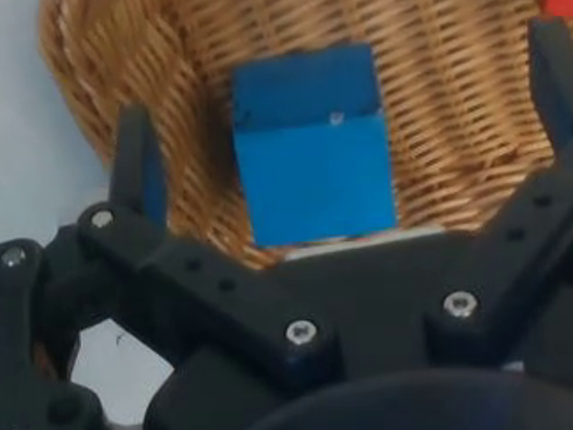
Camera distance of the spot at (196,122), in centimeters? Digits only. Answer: 40
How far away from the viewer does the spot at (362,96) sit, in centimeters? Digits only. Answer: 36
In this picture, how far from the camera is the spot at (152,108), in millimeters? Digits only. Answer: 375
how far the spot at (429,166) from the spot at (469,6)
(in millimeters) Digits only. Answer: 69
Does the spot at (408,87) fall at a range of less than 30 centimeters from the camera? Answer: No.
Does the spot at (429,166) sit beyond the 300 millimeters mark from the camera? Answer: Yes.
